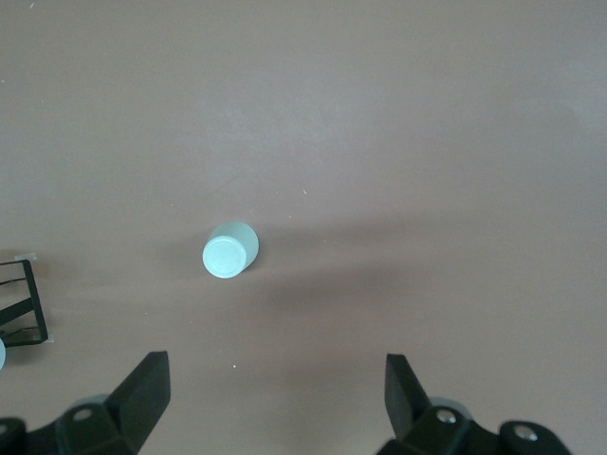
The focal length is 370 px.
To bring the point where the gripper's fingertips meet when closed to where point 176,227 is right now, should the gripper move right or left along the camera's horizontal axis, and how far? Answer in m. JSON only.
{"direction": "left", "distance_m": 0.182}

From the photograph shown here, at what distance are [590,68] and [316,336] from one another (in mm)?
568

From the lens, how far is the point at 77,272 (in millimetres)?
556

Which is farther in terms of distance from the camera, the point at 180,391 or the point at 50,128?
the point at 180,391

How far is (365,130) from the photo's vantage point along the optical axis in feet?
1.755

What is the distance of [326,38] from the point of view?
0.515 meters

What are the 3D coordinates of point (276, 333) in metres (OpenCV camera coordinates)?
(-0.046, 0.164, 0.576)

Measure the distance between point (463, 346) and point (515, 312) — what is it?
9.8cm

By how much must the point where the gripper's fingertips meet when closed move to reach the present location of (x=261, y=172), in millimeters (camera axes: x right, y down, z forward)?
(-55, -142, 377)

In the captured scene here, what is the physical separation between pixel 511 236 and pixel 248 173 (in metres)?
0.413

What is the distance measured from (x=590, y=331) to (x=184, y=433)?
680mm

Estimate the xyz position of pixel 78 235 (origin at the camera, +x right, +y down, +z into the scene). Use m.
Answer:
(-0.342, 0.010, 0.548)

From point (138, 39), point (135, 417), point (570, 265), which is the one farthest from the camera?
point (570, 265)

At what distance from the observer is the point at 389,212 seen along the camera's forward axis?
0.553m

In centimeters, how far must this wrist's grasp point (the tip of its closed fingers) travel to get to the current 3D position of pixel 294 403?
48.5

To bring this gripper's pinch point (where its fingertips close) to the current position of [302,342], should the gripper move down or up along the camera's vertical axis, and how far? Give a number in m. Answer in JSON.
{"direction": "down", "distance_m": 0.120}

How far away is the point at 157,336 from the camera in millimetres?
573

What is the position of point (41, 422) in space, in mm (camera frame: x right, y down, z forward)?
(-428, 313, 589)

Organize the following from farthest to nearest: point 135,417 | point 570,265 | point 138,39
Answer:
point 570,265, point 138,39, point 135,417

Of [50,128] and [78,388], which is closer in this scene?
[50,128]

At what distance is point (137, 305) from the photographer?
0.565 meters

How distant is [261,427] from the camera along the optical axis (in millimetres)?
599

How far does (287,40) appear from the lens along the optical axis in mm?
515

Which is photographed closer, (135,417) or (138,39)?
(135,417)

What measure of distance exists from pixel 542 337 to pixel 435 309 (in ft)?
0.606

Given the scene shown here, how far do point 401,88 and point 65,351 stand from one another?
652 mm

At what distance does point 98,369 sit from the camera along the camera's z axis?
0.578 metres
